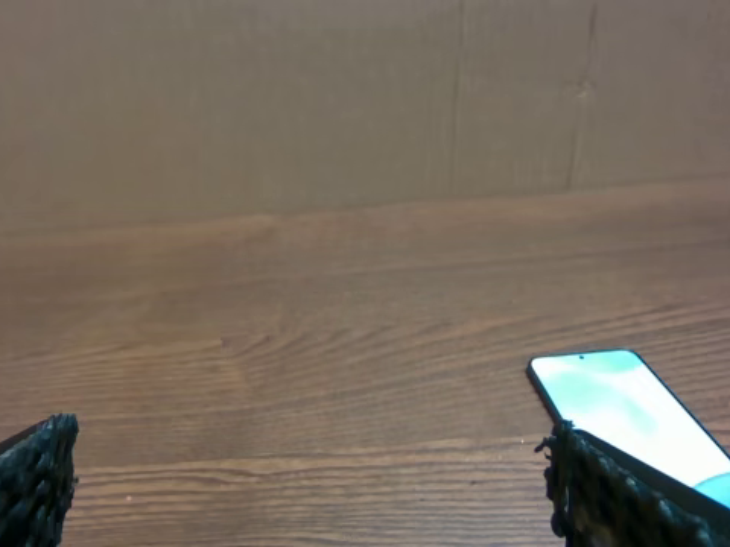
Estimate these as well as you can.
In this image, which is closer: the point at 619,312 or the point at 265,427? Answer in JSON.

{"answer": "point at 265,427"}

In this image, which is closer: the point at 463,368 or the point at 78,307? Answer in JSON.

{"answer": "point at 463,368"}

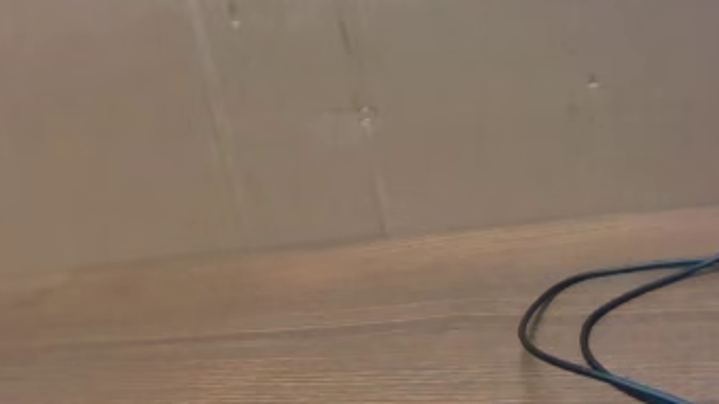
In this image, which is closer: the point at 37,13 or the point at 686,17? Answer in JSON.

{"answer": "point at 686,17"}

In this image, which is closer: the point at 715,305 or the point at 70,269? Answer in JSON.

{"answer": "point at 715,305"}

